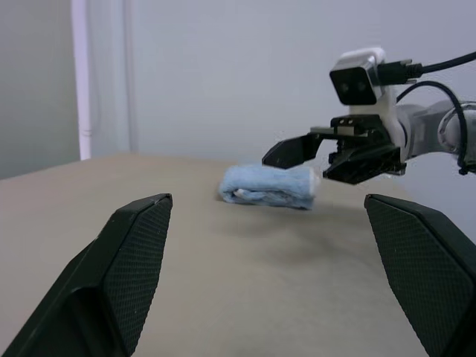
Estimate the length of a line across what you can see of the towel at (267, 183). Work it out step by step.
Real span ≈ 13.7 cm
Edge pixels: (222, 180), (314, 188)
Span in the image = √((314 - 222)² + (188 - 180)²) = 92 px
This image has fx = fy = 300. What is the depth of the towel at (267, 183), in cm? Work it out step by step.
Distance from the camera = focal length × real span / span in the image = 300 × 13.7 / 92 = 44.7 cm
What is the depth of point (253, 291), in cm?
24.9
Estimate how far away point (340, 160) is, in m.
0.270
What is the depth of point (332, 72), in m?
0.278
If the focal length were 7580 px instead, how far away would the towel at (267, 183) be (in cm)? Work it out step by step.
Distance from the camera = focal length × real span / span in the image = 7580 × 13.7 / 92 = 1128.8 cm
